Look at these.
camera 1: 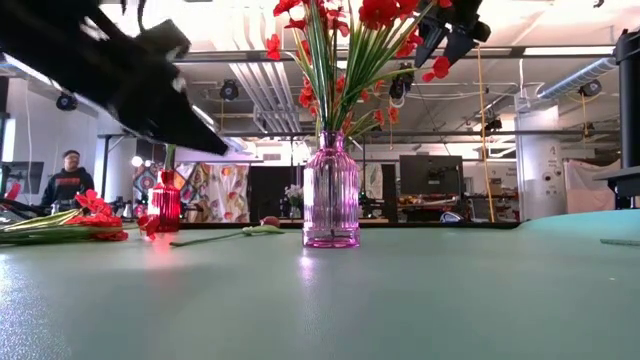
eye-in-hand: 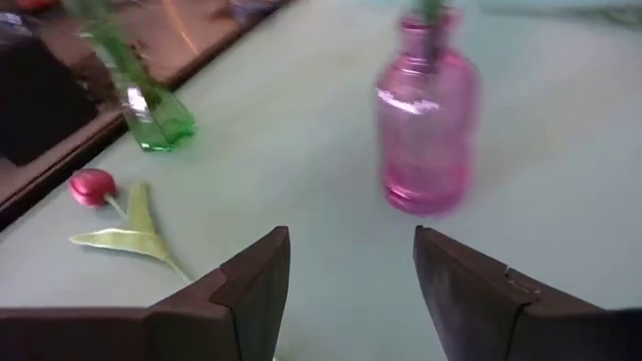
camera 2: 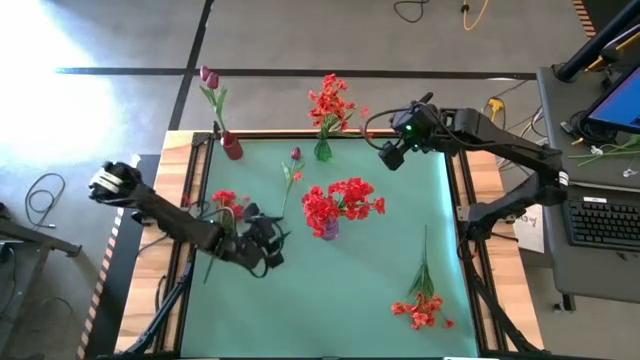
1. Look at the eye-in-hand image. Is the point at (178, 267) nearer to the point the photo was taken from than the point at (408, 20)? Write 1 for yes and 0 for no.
0
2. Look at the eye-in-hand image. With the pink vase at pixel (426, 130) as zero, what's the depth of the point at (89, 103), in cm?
About 204.9 centimeters.
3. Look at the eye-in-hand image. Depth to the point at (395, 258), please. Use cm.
About 21.8 centimeters.
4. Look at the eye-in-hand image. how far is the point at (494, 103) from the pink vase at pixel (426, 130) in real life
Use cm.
About 15.8 centimeters.
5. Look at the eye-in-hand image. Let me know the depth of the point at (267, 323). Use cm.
About 7.9 centimeters.
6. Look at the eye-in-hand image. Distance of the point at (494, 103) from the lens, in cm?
About 30.1 centimeters.
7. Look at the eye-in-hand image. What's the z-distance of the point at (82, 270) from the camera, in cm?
About 26.6 centimeters.
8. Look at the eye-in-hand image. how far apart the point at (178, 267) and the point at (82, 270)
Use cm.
About 9.2 centimeters.
